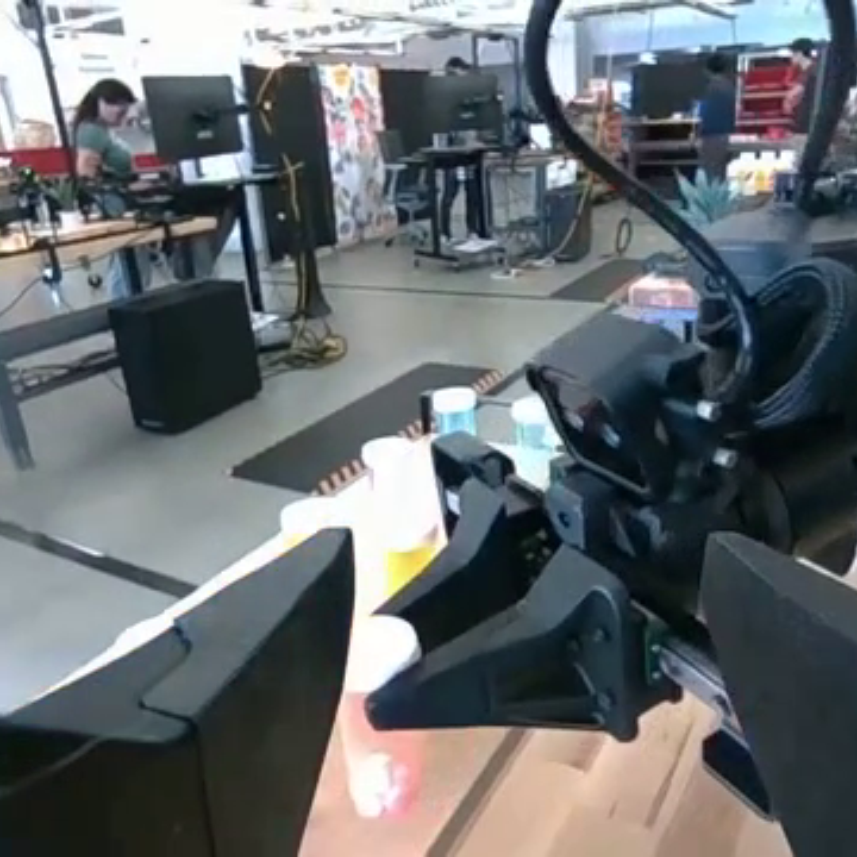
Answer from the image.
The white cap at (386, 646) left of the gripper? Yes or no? yes
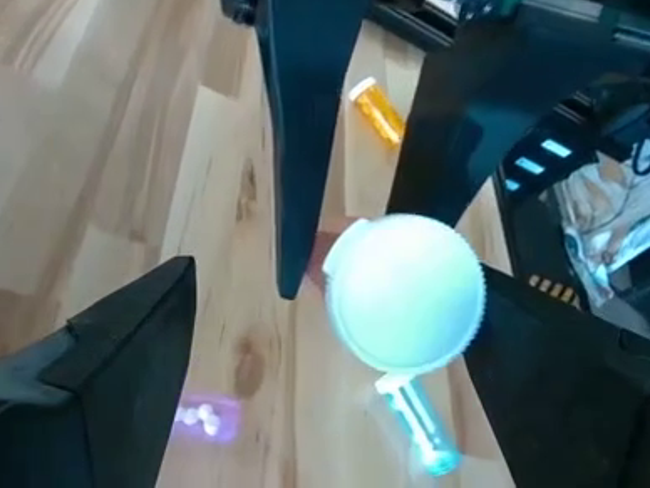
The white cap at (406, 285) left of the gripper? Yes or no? no
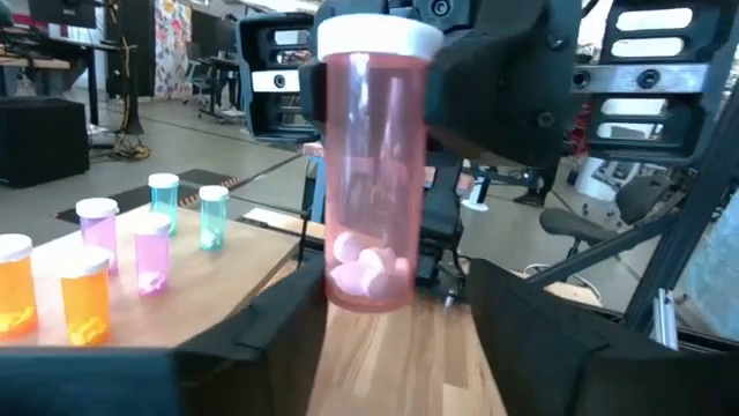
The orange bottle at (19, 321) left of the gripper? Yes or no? yes
